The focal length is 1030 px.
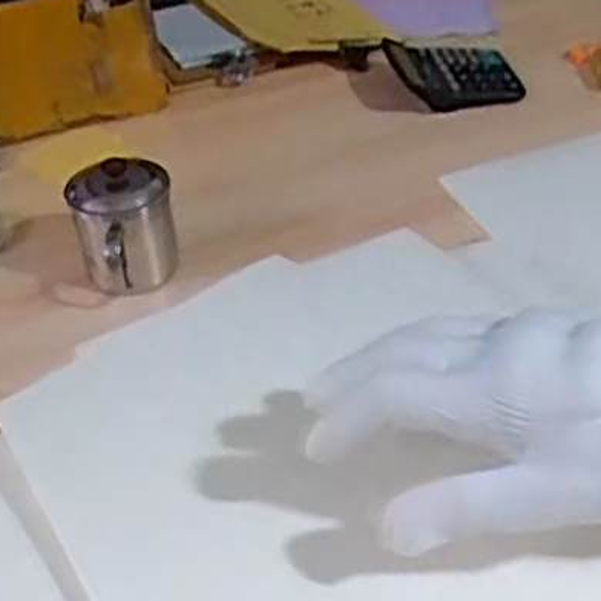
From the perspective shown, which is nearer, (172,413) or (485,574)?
(485,574)

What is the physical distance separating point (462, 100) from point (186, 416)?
783 mm

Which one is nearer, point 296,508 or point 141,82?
point 296,508

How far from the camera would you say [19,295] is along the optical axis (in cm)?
94.9

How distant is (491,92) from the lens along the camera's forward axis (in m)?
1.177

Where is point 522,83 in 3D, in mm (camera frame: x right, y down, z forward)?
(250, -245, 1170)

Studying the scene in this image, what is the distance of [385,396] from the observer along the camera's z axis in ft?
1.302

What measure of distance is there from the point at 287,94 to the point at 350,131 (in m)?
0.089

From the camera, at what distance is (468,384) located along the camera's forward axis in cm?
38.7

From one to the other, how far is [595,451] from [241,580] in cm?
15.3

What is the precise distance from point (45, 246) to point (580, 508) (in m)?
0.706

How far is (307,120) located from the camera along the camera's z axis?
1.195 m

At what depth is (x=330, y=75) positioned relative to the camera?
1230mm

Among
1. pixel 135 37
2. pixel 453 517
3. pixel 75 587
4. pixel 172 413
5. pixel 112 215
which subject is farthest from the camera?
pixel 135 37

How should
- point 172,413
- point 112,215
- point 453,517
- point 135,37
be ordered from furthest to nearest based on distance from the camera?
point 135,37 > point 112,215 > point 172,413 > point 453,517

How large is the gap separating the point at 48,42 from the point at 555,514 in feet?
2.927

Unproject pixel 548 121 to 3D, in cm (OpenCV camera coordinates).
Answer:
(28.6, -20.6, 119.7)

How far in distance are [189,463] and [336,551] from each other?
3.31 inches

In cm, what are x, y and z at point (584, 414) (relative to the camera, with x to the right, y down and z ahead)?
(10.1, 4.1, 36.8)

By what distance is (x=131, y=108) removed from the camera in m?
1.161

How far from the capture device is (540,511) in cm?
37.5

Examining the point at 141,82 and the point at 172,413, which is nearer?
the point at 172,413

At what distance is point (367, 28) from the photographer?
137.2 cm
